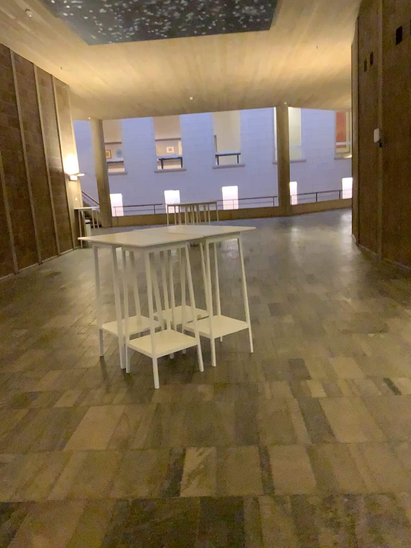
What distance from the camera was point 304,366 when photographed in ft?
12.5

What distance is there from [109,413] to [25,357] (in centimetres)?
164

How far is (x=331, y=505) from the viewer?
2.17m

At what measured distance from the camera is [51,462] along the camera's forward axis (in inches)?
106

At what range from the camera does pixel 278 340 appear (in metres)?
4.45

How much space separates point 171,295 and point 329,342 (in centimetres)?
155

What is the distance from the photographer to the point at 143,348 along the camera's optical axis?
3521mm

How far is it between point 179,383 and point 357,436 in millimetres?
1460

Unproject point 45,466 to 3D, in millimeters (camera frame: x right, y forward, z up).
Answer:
(-931, 2650, -1158)

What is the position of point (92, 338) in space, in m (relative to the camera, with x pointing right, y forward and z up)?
(-1.21, 4.91, -0.76)

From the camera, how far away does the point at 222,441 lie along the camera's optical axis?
2.78 meters

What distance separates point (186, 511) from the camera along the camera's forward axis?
222 cm

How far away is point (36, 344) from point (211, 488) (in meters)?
3.06

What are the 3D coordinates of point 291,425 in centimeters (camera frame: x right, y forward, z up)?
(55, 290, -101)

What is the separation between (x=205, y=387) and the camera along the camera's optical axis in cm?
355

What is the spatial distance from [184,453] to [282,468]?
58 centimetres

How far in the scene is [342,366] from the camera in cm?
374

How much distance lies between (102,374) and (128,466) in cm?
144
